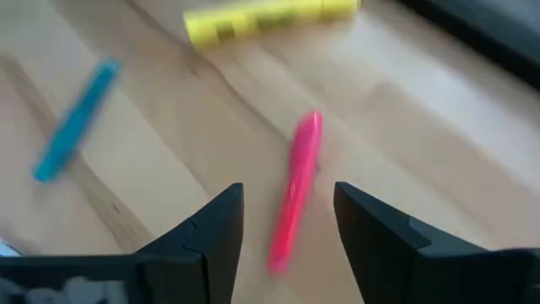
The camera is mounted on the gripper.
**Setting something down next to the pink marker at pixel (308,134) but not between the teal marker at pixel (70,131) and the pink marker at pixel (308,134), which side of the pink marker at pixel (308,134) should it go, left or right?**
right

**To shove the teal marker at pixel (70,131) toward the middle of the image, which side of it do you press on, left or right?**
left

